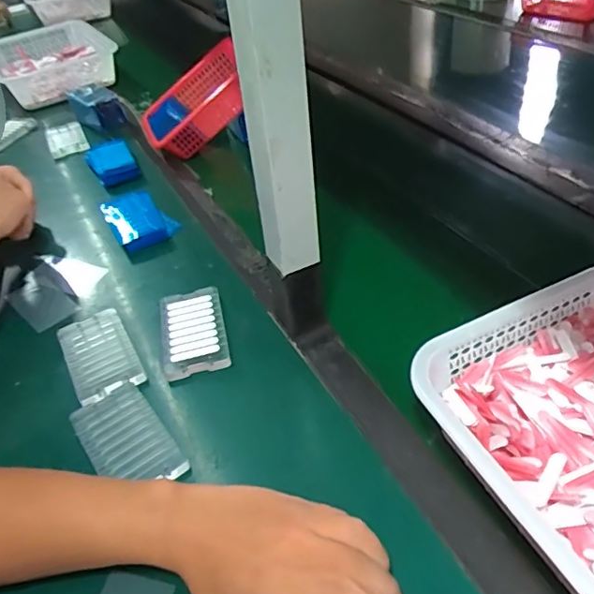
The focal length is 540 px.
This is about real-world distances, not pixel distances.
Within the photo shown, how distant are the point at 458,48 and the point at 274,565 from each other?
5.275ft

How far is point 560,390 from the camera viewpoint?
44.5 centimetres

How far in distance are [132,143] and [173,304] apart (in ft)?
1.659

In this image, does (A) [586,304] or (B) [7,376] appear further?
(B) [7,376]

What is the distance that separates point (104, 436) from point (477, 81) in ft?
5.488

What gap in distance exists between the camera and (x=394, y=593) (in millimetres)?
351

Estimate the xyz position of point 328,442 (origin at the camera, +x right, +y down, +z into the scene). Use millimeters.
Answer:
(28, 128, 478)

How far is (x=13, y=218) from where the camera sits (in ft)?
2.470

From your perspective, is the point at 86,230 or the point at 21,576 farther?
the point at 86,230

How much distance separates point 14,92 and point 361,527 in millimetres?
1176

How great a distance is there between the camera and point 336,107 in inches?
31.49

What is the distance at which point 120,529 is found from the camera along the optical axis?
14.70 inches

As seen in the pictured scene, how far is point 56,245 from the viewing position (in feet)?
2.528

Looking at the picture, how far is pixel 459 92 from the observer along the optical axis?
1.770m

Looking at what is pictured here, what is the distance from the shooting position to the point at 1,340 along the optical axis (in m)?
0.635

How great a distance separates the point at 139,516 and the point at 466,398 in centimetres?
27.2

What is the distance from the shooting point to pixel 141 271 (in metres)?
0.721

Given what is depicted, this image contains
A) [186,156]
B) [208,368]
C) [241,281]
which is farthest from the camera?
[186,156]

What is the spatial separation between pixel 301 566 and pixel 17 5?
6.526 ft

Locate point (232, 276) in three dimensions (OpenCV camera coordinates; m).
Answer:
(-0.081, -0.025, 0.683)

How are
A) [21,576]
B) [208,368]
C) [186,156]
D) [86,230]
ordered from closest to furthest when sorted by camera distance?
[21,576], [208,368], [86,230], [186,156]

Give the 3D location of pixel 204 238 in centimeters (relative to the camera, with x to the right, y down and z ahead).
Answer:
(-12.8, -8.2, 75.8)

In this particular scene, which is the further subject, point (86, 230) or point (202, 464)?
point (86, 230)
